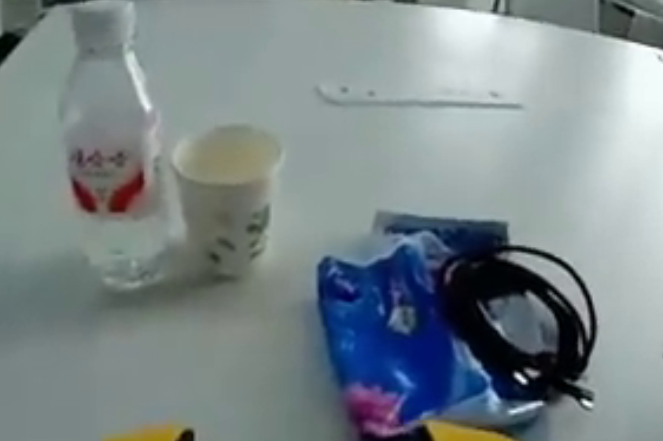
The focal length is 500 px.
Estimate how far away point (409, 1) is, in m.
3.268
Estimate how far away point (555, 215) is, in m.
0.414
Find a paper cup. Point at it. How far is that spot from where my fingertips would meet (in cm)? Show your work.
Where the fingertips would meet: at (295, 406), depth ≈ 12.4 cm
Paper cup: at (230, 163), depth ≈ 30.9 cm
Forward = object depth - fingertip depth = 30.9 - 12.4 = 18.5 cm
Right of the fingertips ≈ -4.4 cm
Down from the fingertips ≈ -8.1 cm
Straight-line distance = √(forward² + right² + down²) = √(18.5² + (-4.4)² + (-8.1)²) = 20.7 cm
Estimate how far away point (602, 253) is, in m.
0.375
